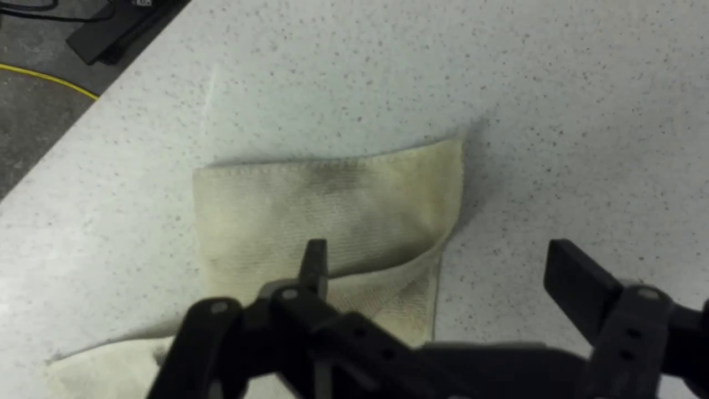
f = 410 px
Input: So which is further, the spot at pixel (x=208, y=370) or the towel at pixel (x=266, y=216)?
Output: the towel at pixel (x=266, y=216)
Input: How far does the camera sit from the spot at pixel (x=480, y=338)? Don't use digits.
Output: twenty-five centimetres
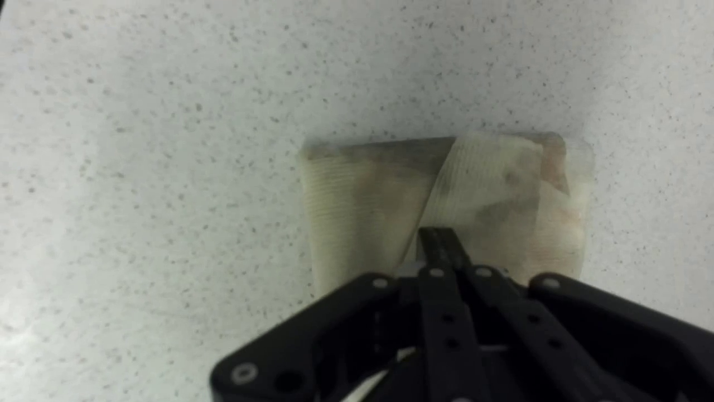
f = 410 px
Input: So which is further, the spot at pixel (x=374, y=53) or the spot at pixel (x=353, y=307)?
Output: the spot at pixel (x=374, y=53)
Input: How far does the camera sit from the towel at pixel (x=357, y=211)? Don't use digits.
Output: eighteen centimetres
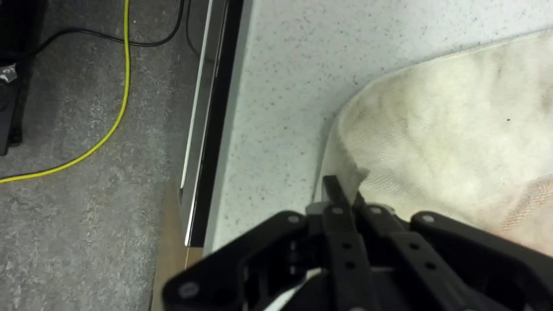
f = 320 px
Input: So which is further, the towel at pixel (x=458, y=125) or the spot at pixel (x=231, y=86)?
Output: the towel at pixel (x=458, y=125)
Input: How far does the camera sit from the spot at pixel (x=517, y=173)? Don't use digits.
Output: twenty-six centimetres
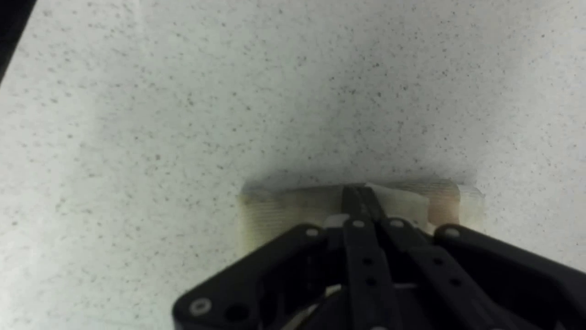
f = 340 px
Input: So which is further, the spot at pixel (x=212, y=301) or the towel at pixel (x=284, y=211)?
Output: the towel at pixel (x=284, y=211)
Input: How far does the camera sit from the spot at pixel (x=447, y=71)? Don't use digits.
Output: twenty-two centimetres
